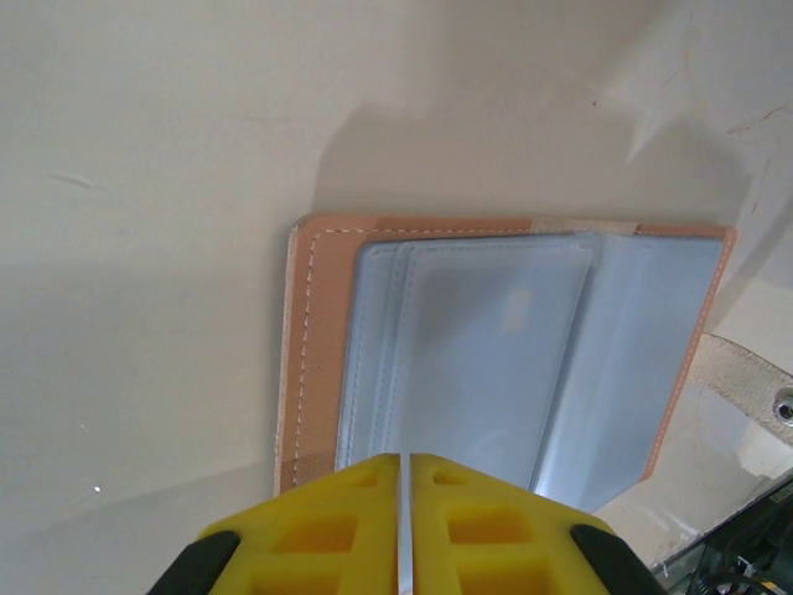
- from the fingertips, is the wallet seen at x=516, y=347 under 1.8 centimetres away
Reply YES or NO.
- NO
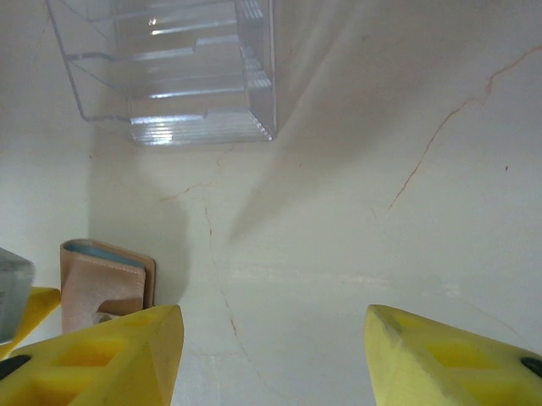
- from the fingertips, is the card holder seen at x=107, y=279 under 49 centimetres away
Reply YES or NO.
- YES
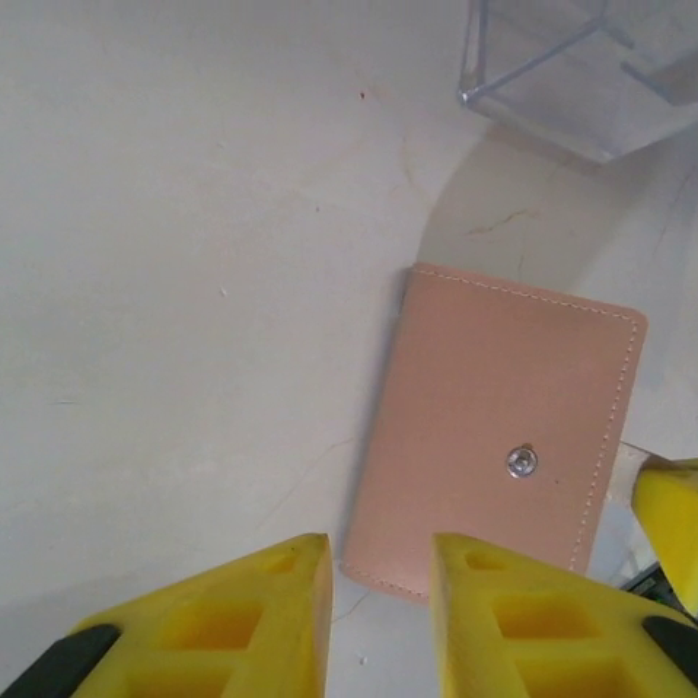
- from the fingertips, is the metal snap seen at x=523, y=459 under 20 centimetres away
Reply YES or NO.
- YES
